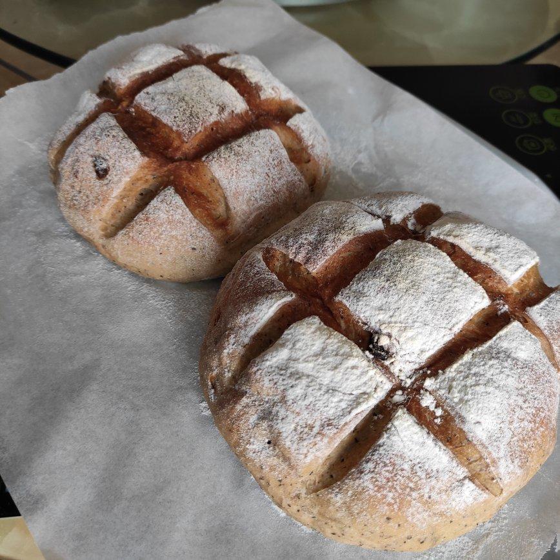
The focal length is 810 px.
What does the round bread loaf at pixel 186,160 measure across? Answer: The true width of the round bread loaf at pixel 186,160 is 15 centimetres.
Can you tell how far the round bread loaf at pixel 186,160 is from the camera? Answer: The camera's distance to the round bread loaf at pixel 186,160 comes out to 45 centimetres.
